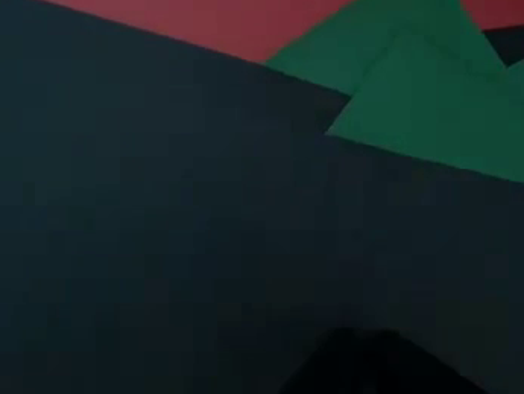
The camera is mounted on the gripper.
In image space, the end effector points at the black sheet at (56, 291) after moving up.
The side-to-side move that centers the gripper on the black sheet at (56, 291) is 67 mm left.
